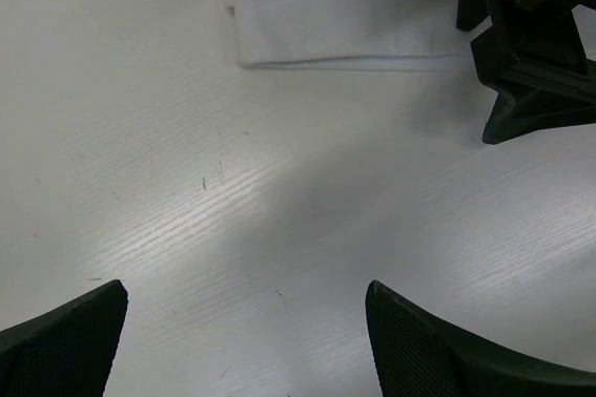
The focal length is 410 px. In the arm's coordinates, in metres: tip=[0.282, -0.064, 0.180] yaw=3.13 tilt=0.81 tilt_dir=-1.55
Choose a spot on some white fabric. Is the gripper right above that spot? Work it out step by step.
White fabric: pixel (345, 26)
Where the gripper would land: (260, 246)
Offset right in the image ≈ 0.061 m
Offset up in the image ≈ 0.160 m
Image right, in the arm's axes = (cos(yaw), sin(yaw)) = (cos(3.13), sin(3.13)) = (-1.000, 0.012)
Image up, in the arm's axes = (-sin(yaw), cos(yaw)) = (-0.012, -1.000)
Move = offset right * image right + offset up * image up = 0.061 * (-1.000, 0.012) + 0.160 * (-0.012, -1.000) = (-0.063, -0.159) m
Goal = tip + move = (0.282, -0.064) + (-0.063, -0.159) = (0.219, -0.223) m
Distance to move = sqrt((-0.063)^2 + (-0.159)^2) = 0.171 m
Lined up (within 0.02 m)? 0.171 >= 0.02, so no
